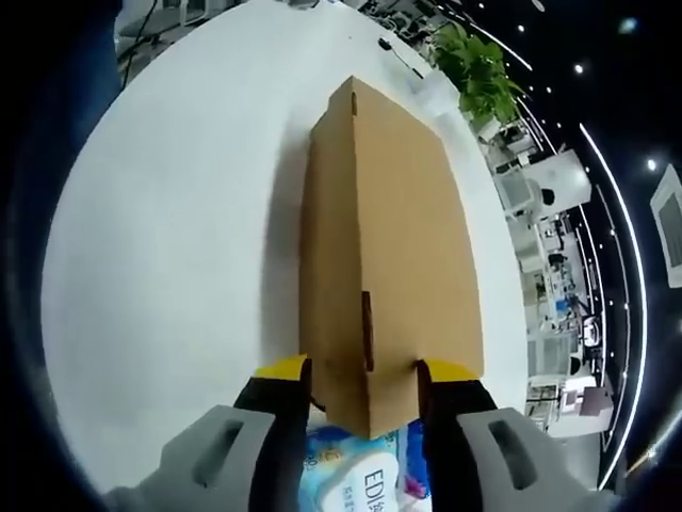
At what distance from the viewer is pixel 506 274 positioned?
0.596 m

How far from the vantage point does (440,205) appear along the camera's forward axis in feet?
0.589

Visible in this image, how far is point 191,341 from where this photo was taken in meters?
0.121

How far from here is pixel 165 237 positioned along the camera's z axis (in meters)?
0.125

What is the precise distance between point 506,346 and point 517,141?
5.535 m

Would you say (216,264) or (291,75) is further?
(291,75)

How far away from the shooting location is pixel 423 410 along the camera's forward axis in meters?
0.080

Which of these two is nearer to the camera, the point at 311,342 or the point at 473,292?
the point at 311,342

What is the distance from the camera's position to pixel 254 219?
0.578ft

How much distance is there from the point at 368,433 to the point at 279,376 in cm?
5.5

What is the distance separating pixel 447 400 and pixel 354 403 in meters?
0.052

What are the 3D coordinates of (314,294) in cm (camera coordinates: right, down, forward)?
(-2.7, 2.3, 14.6)

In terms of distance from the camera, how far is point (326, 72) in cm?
30.1

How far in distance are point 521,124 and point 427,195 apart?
608.8cm

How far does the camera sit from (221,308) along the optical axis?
5.63 inches

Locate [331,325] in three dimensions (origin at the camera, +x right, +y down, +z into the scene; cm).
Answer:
(-1.4, 3.7, 12.4)

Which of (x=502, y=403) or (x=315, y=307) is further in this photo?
(x=502, y=403)

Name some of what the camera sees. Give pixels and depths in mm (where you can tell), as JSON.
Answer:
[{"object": "soft blue-and-white printed packet", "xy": [357, 475]}, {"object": "plain brown cardboard shoe box", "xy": [389, 245], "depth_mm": 126}, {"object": "white round table", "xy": [171, 267], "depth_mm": 124}]
